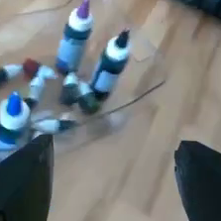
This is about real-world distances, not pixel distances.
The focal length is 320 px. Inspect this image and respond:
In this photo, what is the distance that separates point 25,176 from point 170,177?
1.193ft

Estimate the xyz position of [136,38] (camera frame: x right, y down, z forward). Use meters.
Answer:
(0.043, -0.123, 0.544)

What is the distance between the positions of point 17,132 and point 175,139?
218 millimetres

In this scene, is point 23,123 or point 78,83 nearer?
point 23,123

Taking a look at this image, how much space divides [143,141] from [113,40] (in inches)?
5.52

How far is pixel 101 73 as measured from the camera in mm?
409

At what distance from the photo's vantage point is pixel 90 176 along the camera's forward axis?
0.384 meters

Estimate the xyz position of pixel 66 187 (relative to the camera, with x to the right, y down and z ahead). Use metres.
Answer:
(-0.050, 0.088, 0.369)

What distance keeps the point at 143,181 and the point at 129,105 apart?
0.111 m

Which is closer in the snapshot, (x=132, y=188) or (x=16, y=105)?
(x=16, y=105)

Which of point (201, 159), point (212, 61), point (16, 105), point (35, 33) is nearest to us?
point (201, 159)

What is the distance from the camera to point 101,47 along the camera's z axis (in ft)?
1.672

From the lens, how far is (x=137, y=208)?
38.0 centimetres

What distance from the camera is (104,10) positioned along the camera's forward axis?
56.3cm

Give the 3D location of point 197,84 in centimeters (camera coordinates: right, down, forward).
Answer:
(13.9, -4.2, 52.5)

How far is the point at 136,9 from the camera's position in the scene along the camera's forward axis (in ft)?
1.932

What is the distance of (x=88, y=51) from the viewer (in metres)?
0.496

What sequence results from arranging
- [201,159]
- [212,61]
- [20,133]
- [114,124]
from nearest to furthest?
1. [201,159]
2. [20,133]
3. [114,124]
4. [212,61]

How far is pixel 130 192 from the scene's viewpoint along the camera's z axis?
38.9cm

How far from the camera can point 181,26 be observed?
59.9 cm

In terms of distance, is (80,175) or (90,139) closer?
(80,175)

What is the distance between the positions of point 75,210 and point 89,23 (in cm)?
21.8

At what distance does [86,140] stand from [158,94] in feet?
0.467
